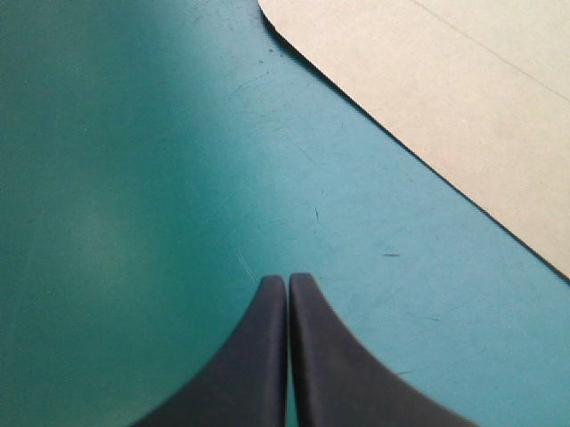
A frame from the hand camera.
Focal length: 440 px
Camera distance of the spot at pixel (x=95, y=309)? (in millimeters) No need to be exact. Tell me briefly.
=> Approximately 264 millimeters.
Check whether the distance from the camera to the spot at pixel (x=435, y=168) exceeds 190 millimeters.
=> yes
how far is it the spot at pixel (x=199, y=285) to the spot at pixel (x=435, y=168)
(in millimeters) No need to be exact. Answer in a sentence.
=> The distance is about 166 millimeters.
From where this photo was taken, how far away is the spot at pixel (x=174, y=30)? (in millimeters) No need to be exact. Tell me briefly.
=> Somewhere near 365 millimeters.
Give the depth of the spot at pixel (x=199, y=285) relative to the camera. (in millimeters) No need to be exact. Answer in a sentence.
=> The spot at pixel (x=199, y=285) sits about 266 millimeters away.
In this picture, how far from the camera is the spot at pixel (x=434, y=140)? (in millimeters) No need to be exact. Tell me briefly.
=> 295 millimeters, roughly.
What's the 3D distance the spot at pixel (x=174, y=30) to the spot at pixel (x=434, y=140)? (in millimeters) No need to be exact. Answer in a sentence.
=> The distance is about 225 millimeters.
Is the spot at pixel (x=134, y=252) less than 200 millimeters out from the lens?
=> no
